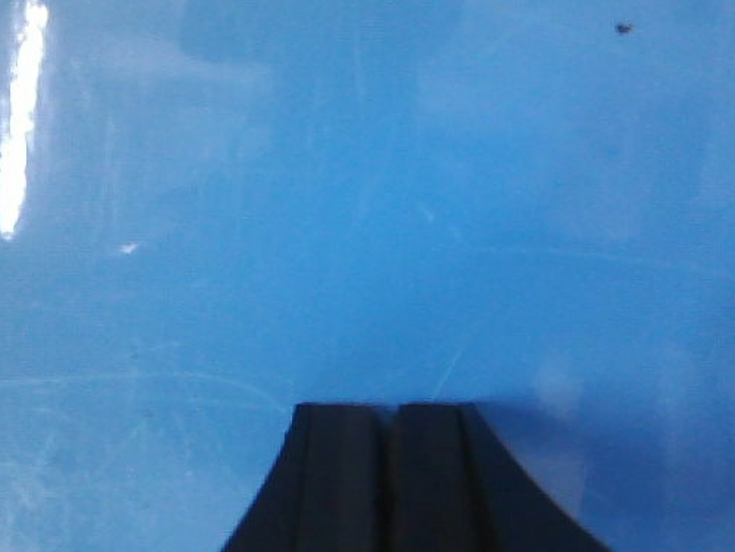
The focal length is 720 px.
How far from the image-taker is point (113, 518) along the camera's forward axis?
4.75 inches

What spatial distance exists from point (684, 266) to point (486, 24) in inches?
1.93

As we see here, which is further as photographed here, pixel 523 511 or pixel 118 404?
pixel 118 404

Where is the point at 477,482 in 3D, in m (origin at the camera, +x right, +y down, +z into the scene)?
(0.013, 0.025, 0.088)

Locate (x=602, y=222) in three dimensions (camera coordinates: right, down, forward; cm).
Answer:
(3.7, -0.8, 11.4)

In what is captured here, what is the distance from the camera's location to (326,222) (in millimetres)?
114

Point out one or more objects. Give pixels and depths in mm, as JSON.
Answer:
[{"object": "glossy blue door", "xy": [385, 173], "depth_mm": 113}]

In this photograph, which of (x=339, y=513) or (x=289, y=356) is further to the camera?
(x=289, y=356)

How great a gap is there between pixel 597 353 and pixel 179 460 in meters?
0.069

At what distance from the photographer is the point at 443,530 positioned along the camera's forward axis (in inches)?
3.23

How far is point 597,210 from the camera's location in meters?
0.114

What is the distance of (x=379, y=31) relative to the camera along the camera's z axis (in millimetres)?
110

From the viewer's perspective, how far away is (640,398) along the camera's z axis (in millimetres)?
117

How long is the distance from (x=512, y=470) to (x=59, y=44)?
90mm

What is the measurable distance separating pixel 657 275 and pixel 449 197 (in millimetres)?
35

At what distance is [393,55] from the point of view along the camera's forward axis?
111 mm

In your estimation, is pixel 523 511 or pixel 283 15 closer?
pixel 523 511

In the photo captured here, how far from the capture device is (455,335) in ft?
0.380
